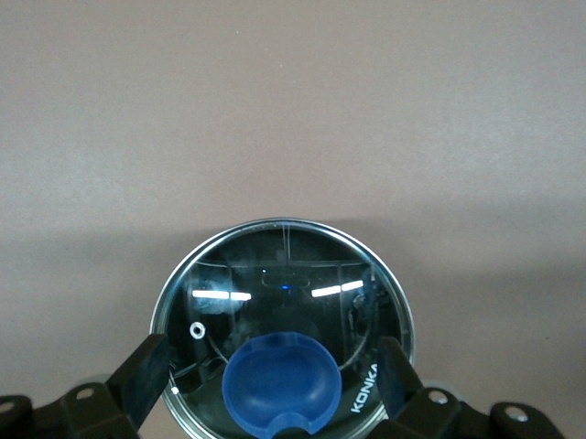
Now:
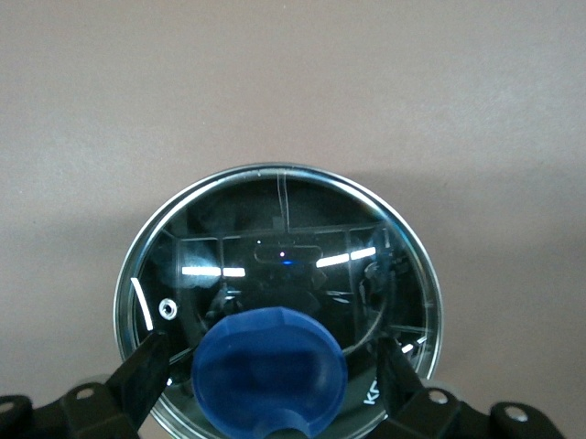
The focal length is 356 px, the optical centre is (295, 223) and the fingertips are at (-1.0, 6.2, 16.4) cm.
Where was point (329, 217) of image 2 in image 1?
[323, 254]
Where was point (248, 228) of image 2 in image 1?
[256, 259]
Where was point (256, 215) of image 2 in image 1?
[263, 249]
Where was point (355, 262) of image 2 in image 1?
[346, 293]
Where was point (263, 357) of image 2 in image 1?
[276, 371]
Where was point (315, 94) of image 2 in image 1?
[315, 153]
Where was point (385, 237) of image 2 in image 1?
[371, 273]
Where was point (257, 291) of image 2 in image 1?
[268, 317]
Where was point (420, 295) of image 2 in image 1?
[397, 324]
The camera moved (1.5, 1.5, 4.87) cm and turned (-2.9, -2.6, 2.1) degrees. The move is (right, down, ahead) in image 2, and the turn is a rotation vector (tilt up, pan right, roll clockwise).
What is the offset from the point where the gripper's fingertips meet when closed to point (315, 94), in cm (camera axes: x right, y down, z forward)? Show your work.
Match in image 1: (315, 153)
Lens distortion: small
With the camera's turn undone = (315, 153) rotated by (2.9, 2.6, -2.1) degrees = (329, 133)
Disparity in y = 133 - 94 = 39 px
Pixels from centre = 133 - 223 = -90 px
Depth = (focal length * move down - pixels from centre * move ahead) / disparity = (356 * 1.5 - (-90) * 4.87) / 39 = (534 - (-438.3)) / 39 = 972.3 / 39 = 24.9 cm
Right of the camera = (x - centre x) * depth / focal length = (315 - 295) * 24.9 / 356 = 1.4 cm
Down from the camera = (y - centre y) * depth / focal length = (94 - 223) * 24.9 / 356 = -9.0 cm
From the fingertips = (right, down, depth) - fingertips = (1.4, -9.0, 24.9) - (-1.0, 6.2, 16.4) = (2.4, -15.2, 8.5) cm
Between the fingers? no
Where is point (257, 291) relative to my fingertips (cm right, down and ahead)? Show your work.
Match in image 1: (268, 317)
Lens distortion: small
With the camera's turn undone = (268, 317) rotated by (2.9, 2.6, -2.1) degrees = (288, 298)
Disparity in x = 288 - 257 = 31 px
Pixels from centre = 288 - 295 = -7 px
Depth = (focal length * move right - pixels from centre * move ahead) / disparity = (356 * 1.5 - (-7) * 4.87) / 31 = (534 - (-34.09)) / 31 = 568.09 / 31 = 18.3 cm
Right of the camera = (x - centre x) * depth / focal length = (257 - 295) * 18.3 / 356 = -2.0 cm
Down from the camera = (y - centre y) * depth / focal length = (291 - 223) * 18.3 / 356 = 3.5 cm
From the fingertips = (right, down, depth) - fingertips = (-2.0, 3.5, 18.3) - (-1.0, 6.2, 16.4) = (-1.0, -2.7, 1.9) cm
Between the fingers? no
